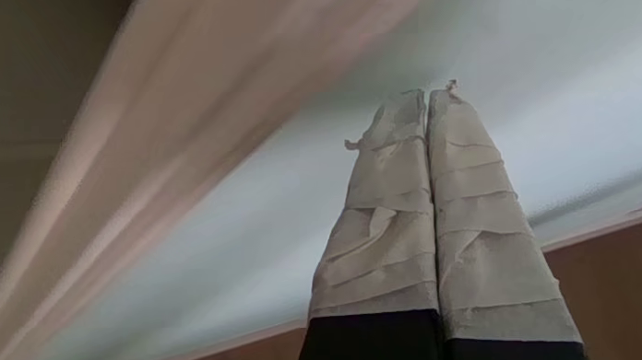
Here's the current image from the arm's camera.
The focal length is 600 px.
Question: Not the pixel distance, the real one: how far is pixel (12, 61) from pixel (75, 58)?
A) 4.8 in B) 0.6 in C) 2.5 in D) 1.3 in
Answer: D)

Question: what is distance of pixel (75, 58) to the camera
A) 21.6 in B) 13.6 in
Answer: B)

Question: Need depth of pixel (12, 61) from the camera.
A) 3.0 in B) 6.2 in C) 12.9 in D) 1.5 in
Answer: C)

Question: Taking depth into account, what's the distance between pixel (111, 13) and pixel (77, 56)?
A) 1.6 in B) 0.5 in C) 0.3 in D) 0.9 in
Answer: A)

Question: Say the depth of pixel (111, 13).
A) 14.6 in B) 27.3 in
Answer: A)

